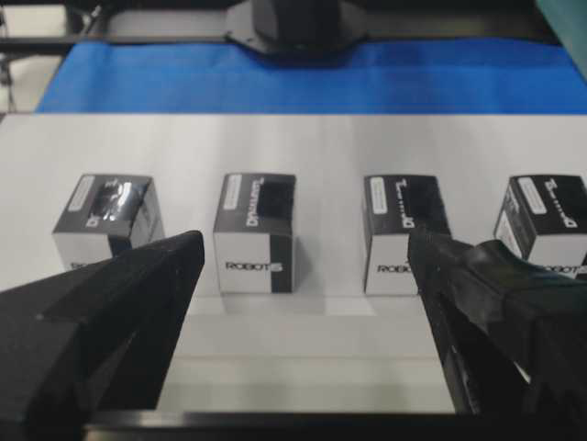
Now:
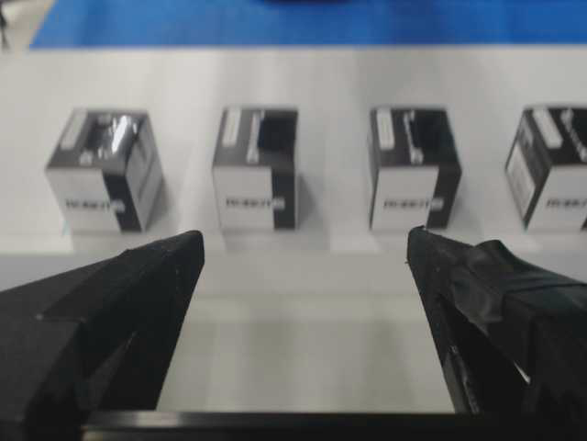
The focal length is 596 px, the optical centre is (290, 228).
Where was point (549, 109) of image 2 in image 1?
[534, 177]
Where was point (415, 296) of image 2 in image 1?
[410, 358]
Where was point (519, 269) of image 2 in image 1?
on the gripper
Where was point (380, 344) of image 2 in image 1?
[375, 405]
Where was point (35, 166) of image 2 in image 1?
[41, 230]
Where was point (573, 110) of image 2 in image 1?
[556, 179]
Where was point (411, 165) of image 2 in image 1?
[403, 231]
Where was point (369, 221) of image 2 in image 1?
[363, 286]
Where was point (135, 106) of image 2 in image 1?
[140, 172]
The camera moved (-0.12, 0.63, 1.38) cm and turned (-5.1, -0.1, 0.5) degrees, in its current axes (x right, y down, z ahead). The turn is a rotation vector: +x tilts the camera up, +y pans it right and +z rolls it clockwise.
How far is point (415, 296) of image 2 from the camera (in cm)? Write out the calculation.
Same point in image 1: (410, 358)
Lens distortion: small
Without the rotation = (410, 358) rotated by (5.1, 0.1, -0.5) degrees = (410, 302)
Shift in y = 302 - 296 = 6 px, too small to triangulate
Depth by eye ≈ 40.2 cm
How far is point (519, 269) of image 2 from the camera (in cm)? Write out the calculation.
Same point in image 1: it moves with the camera, so can't triangulate
Depth by eye ≈ 11.1 cm
